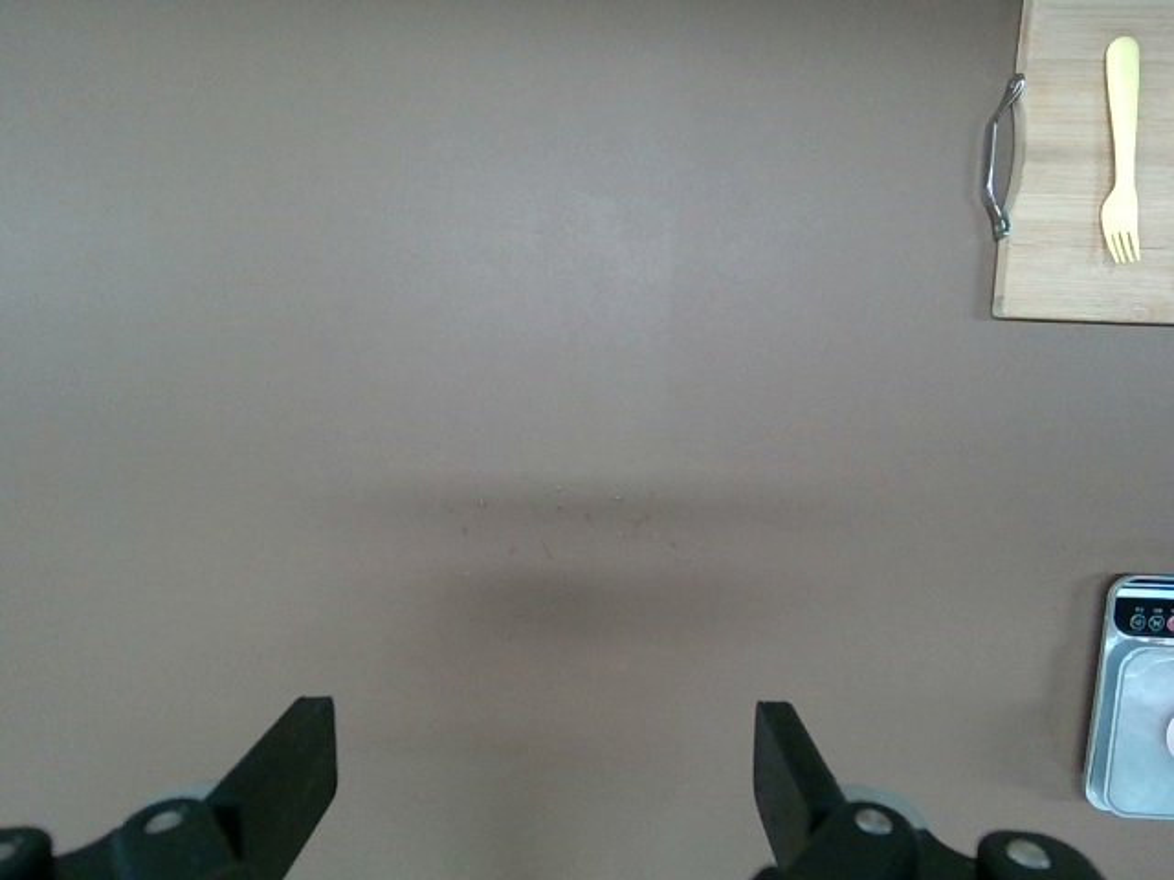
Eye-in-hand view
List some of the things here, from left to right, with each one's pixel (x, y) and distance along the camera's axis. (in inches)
- wooden tray: [1053, 263], 21.1 in
- yellow fork: [1119, 224], 20.7 in
- silver kitchen scale: [1130, 741], 22.2 in

